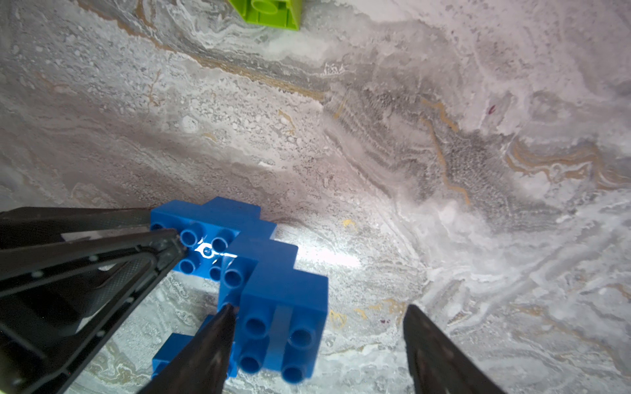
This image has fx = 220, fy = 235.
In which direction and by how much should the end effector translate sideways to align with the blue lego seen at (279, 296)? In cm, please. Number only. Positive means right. -1.3
